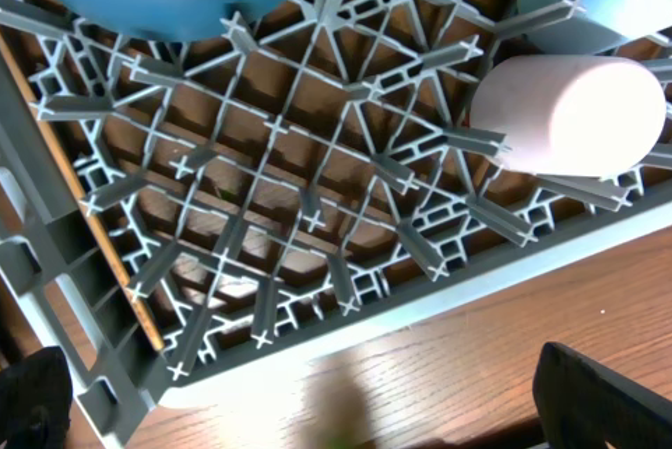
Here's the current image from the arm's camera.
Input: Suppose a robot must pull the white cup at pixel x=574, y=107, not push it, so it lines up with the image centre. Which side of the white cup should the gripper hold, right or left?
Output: left
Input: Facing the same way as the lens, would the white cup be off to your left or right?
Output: right
